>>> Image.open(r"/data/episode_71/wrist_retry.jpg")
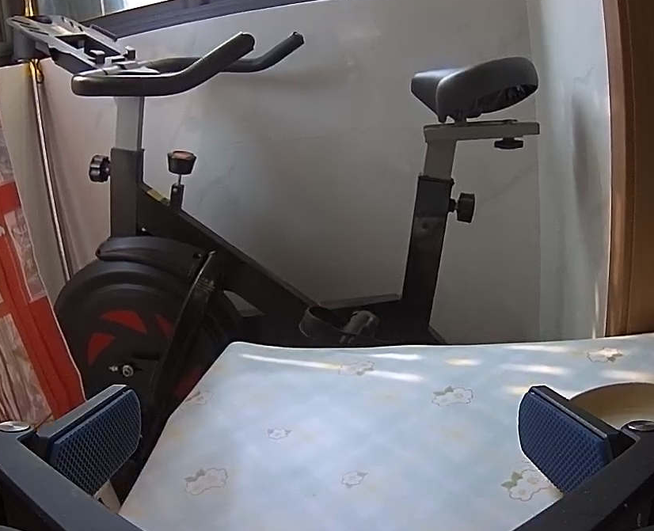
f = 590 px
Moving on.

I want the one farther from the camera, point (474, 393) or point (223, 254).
point (223, 254)
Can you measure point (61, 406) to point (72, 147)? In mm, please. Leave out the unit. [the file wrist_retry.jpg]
743
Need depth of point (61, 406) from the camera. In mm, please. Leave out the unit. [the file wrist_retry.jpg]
895
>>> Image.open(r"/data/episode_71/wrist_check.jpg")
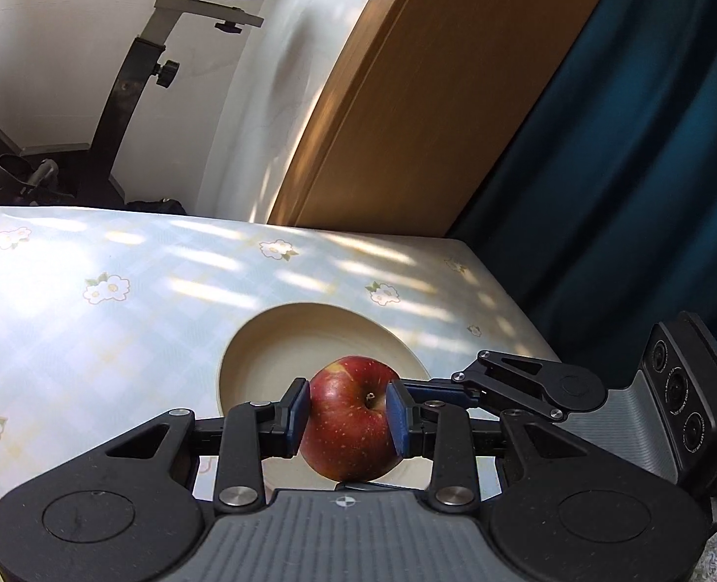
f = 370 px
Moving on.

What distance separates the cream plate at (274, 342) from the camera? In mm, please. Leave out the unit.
307
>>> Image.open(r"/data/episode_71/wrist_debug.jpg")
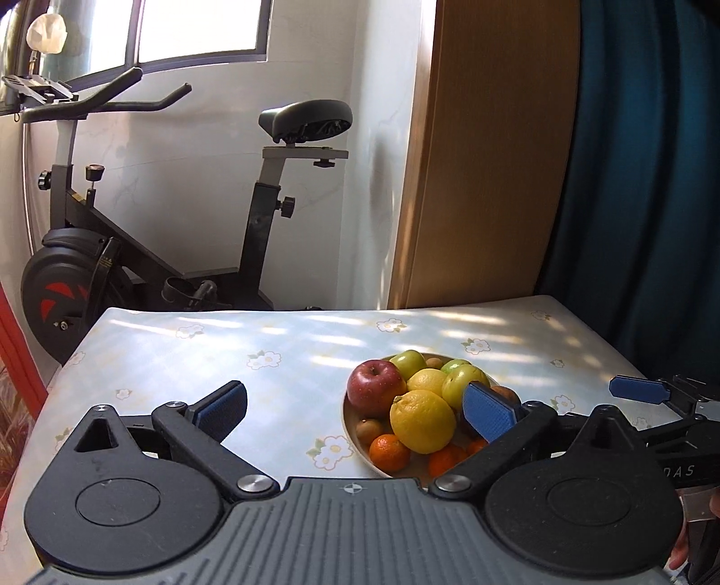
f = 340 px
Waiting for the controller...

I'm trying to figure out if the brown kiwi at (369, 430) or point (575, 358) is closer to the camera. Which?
brown kiwi at (369, 430)
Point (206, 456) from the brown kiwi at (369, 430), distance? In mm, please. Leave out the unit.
263
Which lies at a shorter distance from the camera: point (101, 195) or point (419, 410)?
point (419, 410)
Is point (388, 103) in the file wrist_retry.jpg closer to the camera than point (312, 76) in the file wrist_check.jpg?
nope
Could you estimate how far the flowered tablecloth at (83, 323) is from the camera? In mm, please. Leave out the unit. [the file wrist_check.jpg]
238
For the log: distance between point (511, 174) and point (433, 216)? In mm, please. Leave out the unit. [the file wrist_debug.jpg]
168
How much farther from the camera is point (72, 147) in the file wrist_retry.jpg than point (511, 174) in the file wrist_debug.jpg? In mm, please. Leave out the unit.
868
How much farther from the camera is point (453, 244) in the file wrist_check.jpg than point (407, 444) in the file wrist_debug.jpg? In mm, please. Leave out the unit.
387
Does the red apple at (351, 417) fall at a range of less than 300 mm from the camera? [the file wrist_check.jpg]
yep
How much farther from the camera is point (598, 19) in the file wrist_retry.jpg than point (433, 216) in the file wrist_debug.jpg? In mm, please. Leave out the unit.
177
